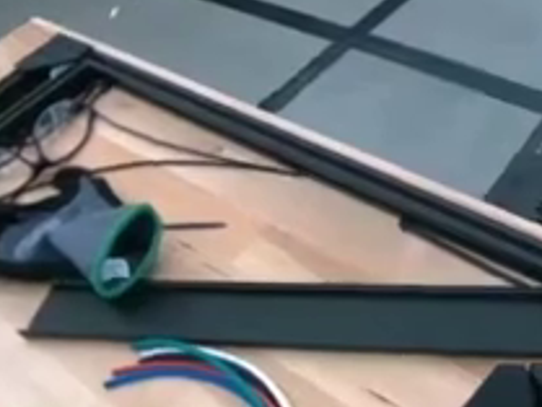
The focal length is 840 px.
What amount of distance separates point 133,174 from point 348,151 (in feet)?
0.659

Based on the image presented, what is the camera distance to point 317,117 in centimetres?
217.1

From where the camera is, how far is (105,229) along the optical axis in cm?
65.1

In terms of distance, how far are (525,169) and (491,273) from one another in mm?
461

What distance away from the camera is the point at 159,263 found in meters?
0.675

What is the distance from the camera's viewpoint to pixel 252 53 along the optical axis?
97.81 inches

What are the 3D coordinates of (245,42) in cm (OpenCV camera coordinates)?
(-6.2, -46.4, 252.9)

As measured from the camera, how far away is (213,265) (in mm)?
653

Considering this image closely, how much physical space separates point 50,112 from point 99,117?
2.04 inches

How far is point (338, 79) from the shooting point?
226.3 centimetres

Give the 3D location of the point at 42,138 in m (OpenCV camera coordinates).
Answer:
(-0.204, -0.058, 0.840)

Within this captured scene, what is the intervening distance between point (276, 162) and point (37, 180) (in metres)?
0.223

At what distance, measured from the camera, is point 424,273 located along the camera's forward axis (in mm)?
577

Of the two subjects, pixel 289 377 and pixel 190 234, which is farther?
pixel 190 234

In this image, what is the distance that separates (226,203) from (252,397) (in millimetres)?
194

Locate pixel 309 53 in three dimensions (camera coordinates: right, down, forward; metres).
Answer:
(0.118, -0.418, 2.394)

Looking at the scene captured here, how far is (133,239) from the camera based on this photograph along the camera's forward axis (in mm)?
657

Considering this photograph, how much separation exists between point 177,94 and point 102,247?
0.217m

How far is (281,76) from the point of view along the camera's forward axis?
2.355 meters
